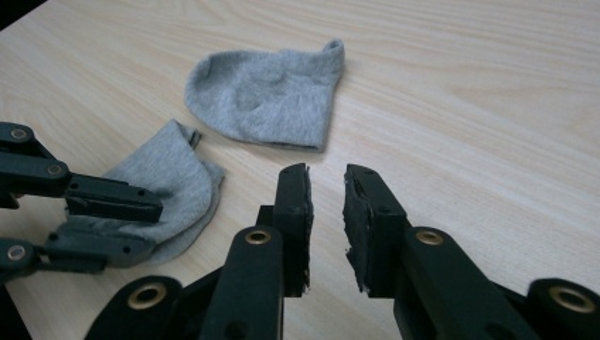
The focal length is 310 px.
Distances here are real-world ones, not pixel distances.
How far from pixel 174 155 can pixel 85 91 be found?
14.4cm

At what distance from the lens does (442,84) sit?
18.5 cm

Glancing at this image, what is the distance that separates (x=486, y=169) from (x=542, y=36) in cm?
10.7

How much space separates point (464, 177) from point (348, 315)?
86 mm

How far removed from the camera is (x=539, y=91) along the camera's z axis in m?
0.168

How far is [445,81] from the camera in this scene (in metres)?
0.186

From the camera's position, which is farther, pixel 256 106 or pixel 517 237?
pixel 256 106

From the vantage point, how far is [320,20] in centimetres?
24.5

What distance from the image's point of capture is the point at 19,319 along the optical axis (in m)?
0.163

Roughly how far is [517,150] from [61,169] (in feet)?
0.712

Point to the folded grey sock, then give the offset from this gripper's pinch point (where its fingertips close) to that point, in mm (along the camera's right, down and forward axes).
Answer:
[273, 88], offset (-25, -59, 86)

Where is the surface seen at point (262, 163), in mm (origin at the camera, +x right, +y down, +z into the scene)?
(-22, -4, 182)

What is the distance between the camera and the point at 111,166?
209 mm

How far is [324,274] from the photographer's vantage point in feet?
0.464

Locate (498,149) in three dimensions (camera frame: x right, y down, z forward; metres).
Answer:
(0.101, -0.010, 0.155)

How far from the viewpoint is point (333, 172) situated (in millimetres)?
169

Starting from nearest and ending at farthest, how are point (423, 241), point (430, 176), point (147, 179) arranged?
point (423, 241), point (430, 176), point (147, 179)

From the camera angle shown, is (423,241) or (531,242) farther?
(531,242)
